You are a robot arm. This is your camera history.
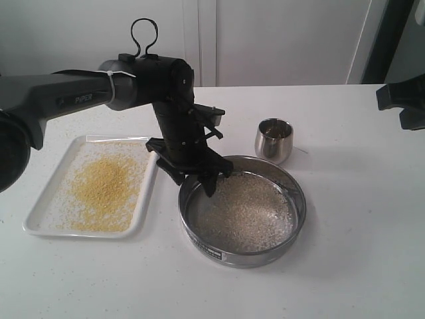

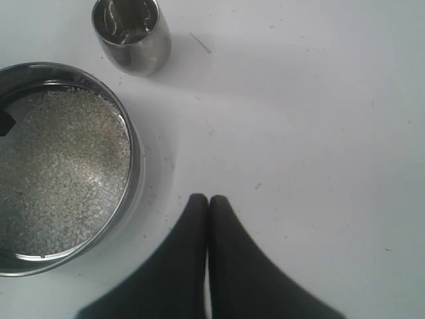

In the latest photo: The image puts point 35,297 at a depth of 35.1 cm.
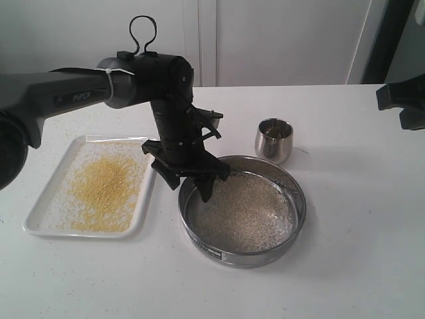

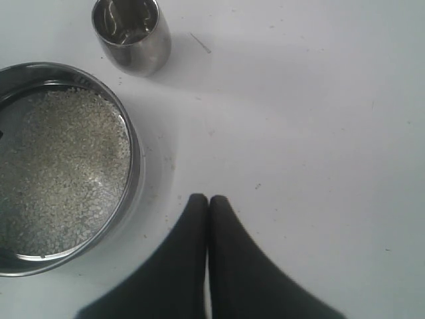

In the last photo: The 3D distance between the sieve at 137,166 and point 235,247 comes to 29.8 cm.
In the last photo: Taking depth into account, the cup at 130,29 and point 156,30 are 7.2 cm apart.
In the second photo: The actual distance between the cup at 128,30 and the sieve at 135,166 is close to 17.2 cm.
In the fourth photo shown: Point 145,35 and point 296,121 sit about 21.6 cm from each other.
